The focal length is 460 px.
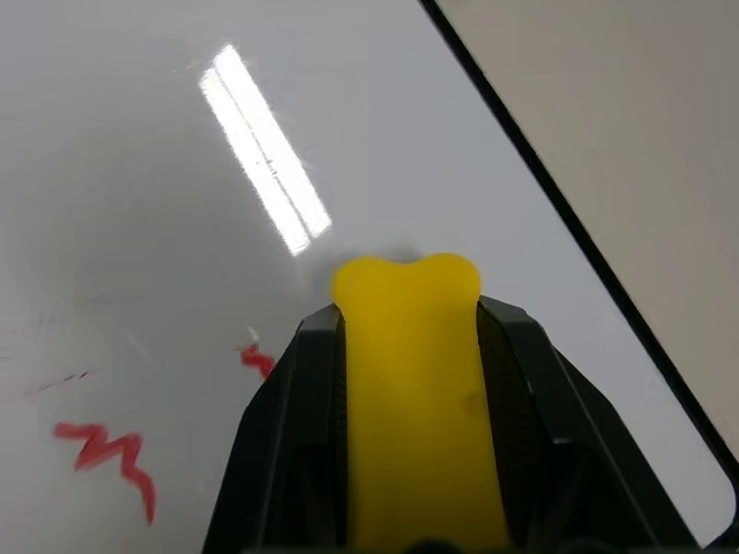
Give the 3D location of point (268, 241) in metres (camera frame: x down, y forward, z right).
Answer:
(-0.009, 0.123, -0.026)

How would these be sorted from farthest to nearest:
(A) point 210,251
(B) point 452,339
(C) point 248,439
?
(A) point 210,251 → (B) point 452,339 → (C) point 248,439

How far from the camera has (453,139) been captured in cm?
13.3

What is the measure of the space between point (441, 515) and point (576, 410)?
2.7 centimetres

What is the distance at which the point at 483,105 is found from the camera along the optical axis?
0.447ft

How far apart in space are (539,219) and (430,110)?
4.5 cm

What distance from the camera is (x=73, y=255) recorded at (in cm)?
11.4

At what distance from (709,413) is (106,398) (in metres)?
0.158

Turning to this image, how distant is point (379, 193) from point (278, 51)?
5.1cm

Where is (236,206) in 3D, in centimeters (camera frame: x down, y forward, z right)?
(-1.9, 12.3, -3.4)

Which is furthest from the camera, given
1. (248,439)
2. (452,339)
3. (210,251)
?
(210,251)

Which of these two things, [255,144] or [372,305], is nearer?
[372,305]

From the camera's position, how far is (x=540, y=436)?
0.207 feet

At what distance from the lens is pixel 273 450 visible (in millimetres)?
61

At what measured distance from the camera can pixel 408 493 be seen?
0.074 m

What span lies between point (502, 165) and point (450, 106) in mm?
23

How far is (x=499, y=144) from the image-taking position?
135 mm

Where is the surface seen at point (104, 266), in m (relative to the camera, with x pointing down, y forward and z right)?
(-0.003, 0.115, -0.066)

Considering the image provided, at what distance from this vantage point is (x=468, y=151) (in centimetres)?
13.3

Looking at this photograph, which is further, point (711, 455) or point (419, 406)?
point (711, 455)

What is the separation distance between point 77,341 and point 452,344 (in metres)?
0.090

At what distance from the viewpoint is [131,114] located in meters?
0.123

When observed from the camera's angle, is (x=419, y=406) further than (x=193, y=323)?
No
